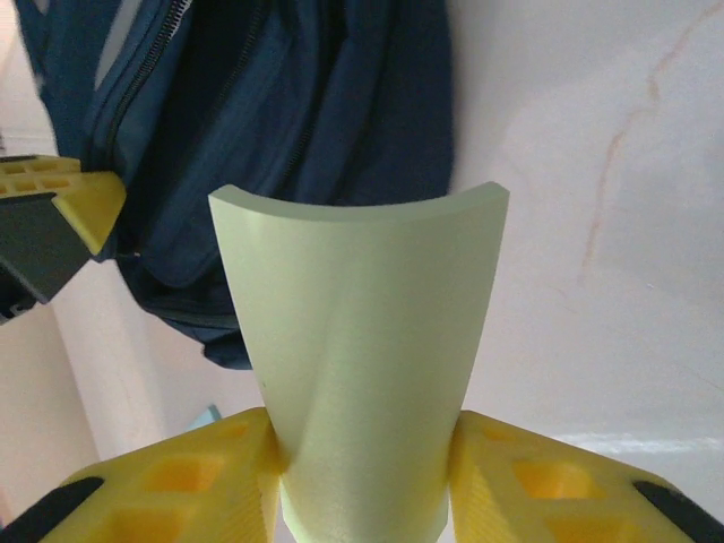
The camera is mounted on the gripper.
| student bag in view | Yes |
